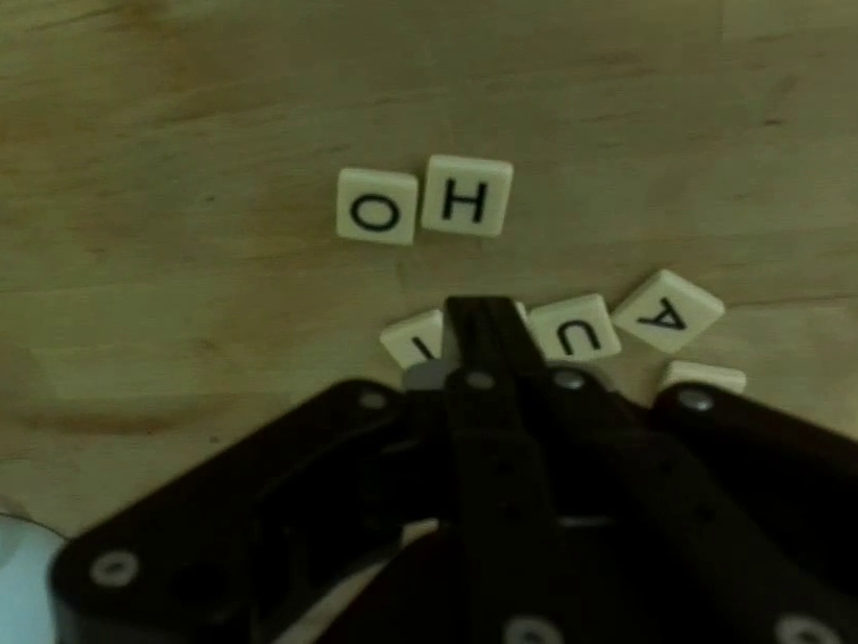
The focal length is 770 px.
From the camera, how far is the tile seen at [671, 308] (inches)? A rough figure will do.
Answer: 7 inches.
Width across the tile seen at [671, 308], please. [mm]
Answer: 19 millimetres.
